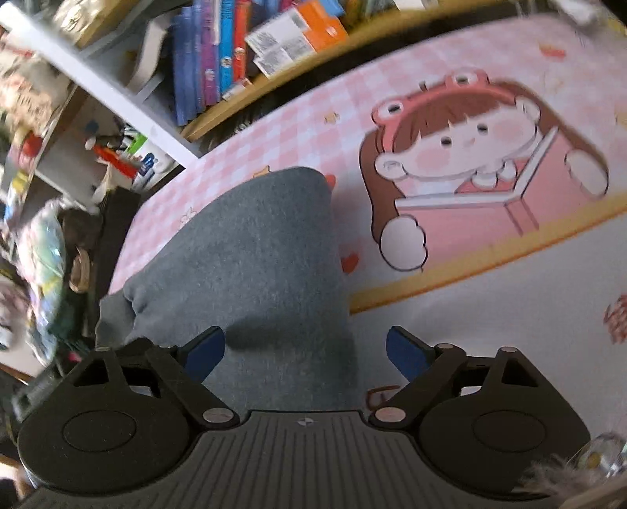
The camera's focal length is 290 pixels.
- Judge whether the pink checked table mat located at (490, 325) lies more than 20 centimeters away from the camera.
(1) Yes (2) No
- 2
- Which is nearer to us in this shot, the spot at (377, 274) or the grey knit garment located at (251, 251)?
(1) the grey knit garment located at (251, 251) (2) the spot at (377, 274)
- 1
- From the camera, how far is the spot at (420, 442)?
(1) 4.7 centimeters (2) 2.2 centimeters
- 1
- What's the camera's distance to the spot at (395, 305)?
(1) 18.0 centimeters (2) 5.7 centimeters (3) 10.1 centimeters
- 1
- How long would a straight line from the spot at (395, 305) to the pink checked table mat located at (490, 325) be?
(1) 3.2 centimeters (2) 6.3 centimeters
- 2
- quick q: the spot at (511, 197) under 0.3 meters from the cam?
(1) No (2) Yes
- 2
